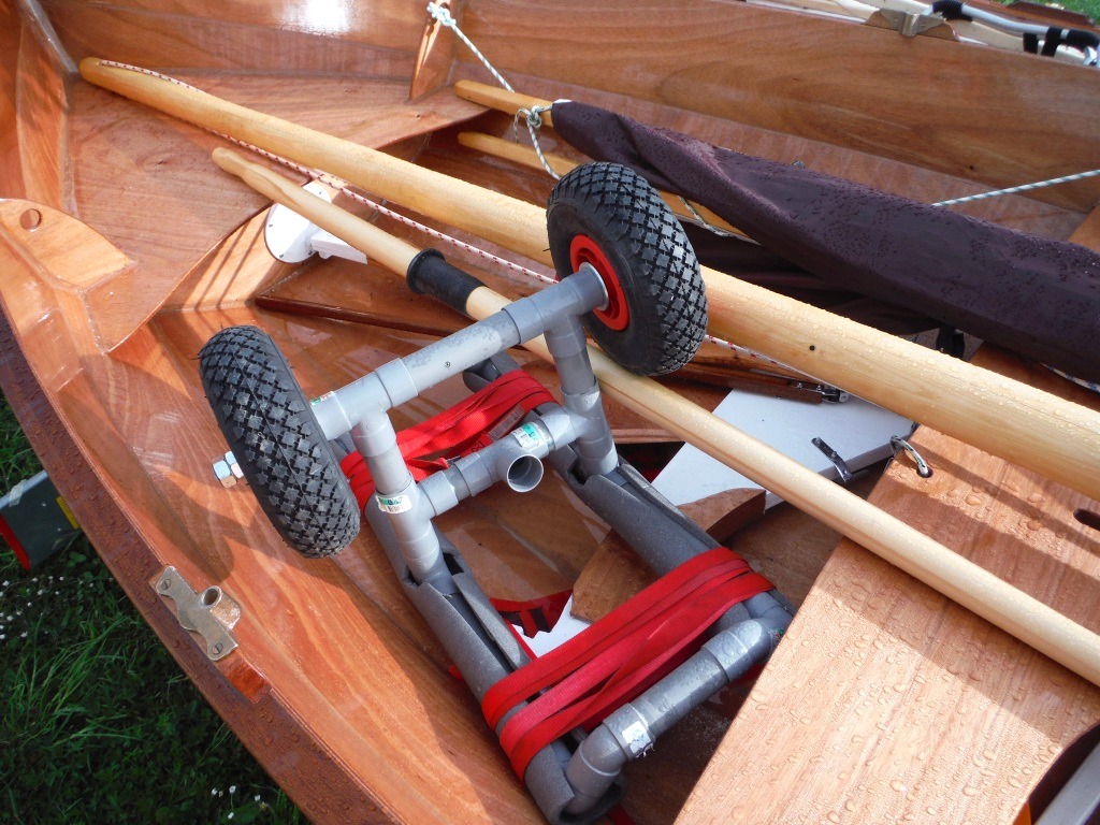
Question: The wooden spar at 566,165 is how far from the camera in meters? Number only.
Answer: 1.94

Question: The black rubber grip at 440,279 is how far from the camera in meters? Number only.
Answer: 1.59

Question: The red webbing strap at 619,653 is how far from the camera in meters? Number only.
Answer: 1.26

Question: The gray pvc pipe at 458,353 is how far from the camera in meters? Number only.
Answer: 1.25

Question: The spot at pixel 261,72 is how far from the camera in meters? Number only.
Answer: 2.20

Question: The spot at pixel 22,280 is how far from the camera in meters? Number only.
Answer: 1.63

Question: Tell me how far into the scene the spot at pixel 1035,80 sits, measured from the camera. Measure in meters. Number only.
Answer: 1.70

